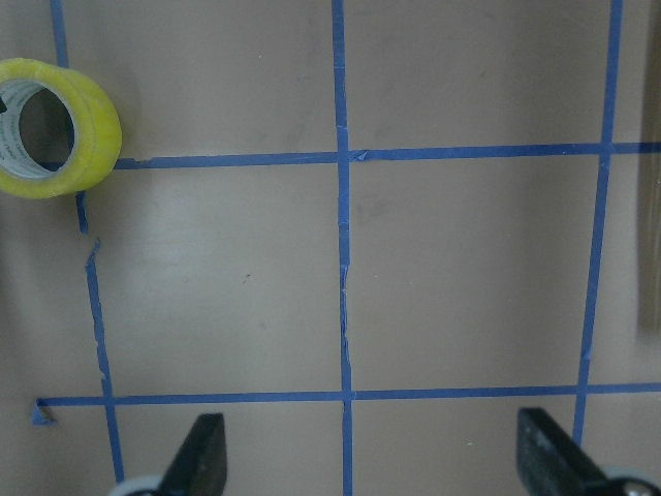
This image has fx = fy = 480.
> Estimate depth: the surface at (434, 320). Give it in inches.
It's 18.4 inches away.
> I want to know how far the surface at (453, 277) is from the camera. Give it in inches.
Somewhere near 18.0 inches.
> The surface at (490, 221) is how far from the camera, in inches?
Around 17.6 inches.
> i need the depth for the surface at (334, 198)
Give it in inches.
Close to 17.4 inches.
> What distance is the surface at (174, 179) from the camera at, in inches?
Looks like 17.3 inches.
